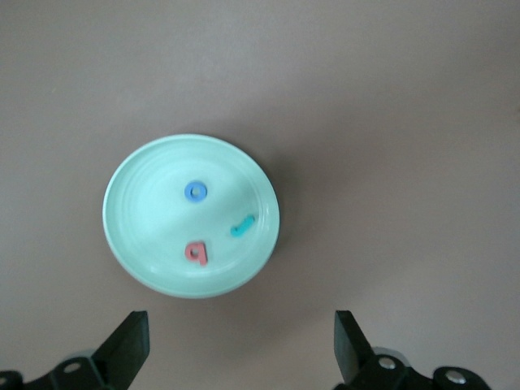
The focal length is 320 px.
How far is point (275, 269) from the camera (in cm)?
41.8
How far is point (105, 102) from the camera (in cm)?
33.7
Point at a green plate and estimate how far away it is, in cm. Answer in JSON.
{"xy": [187, 192], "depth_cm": 36.9}
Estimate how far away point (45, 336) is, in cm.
41.4
